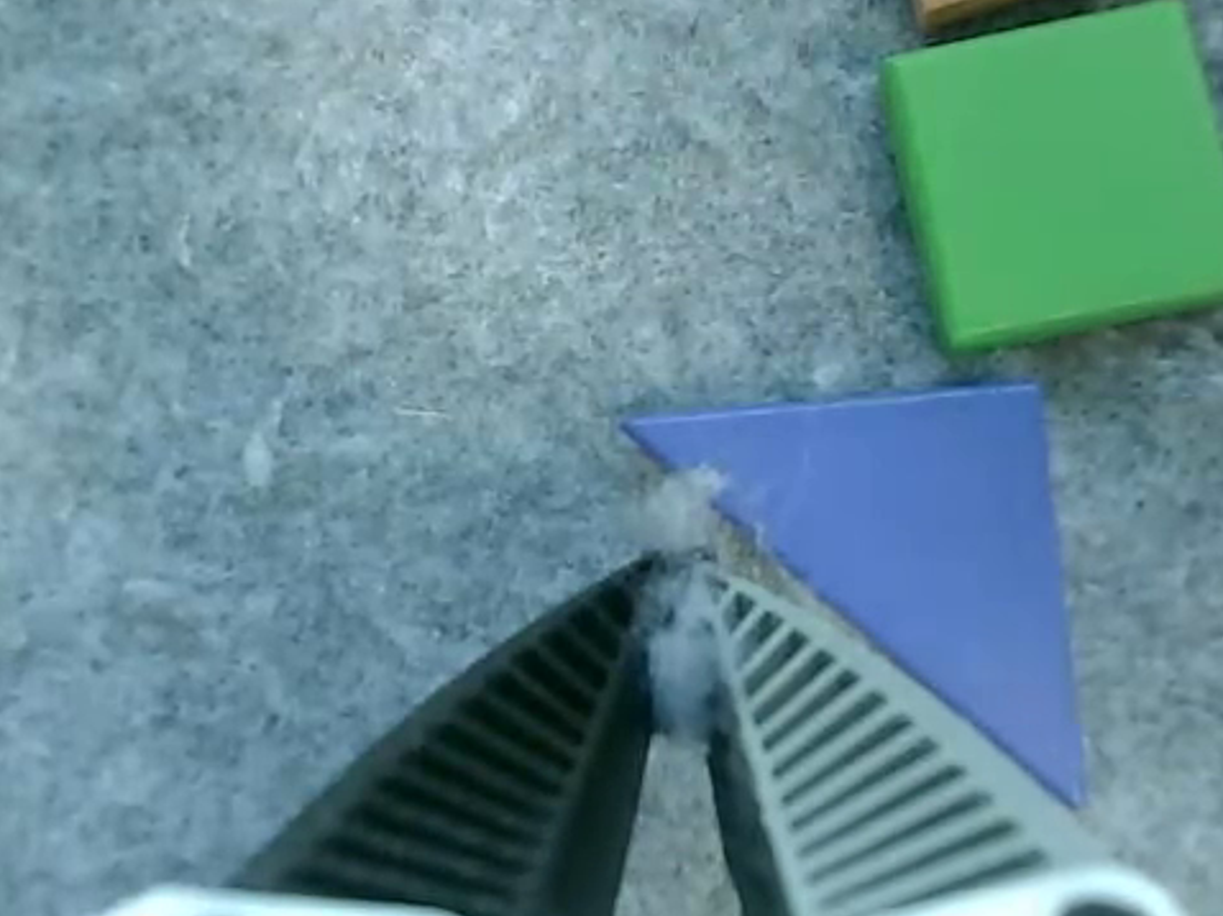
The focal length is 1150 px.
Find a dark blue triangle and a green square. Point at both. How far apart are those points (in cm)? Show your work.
Dark blue triangle: pixel (904, 505), depth ~ 12.7 cm
Green square: pixel (1070, 193), depth ~ 12.9 cm
Gap across the image ~ 4.0 cm
Depth gap = 12.9 - 12.7 = 0.2 cm
Straight-line distance = sqrt(gap across the image**2 + depth gap**2) = sqrt(4.0**2 + 0.2**2) = 4.0 cm
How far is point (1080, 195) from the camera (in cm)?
12.9
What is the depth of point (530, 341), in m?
0.142
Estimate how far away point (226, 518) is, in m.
0.143
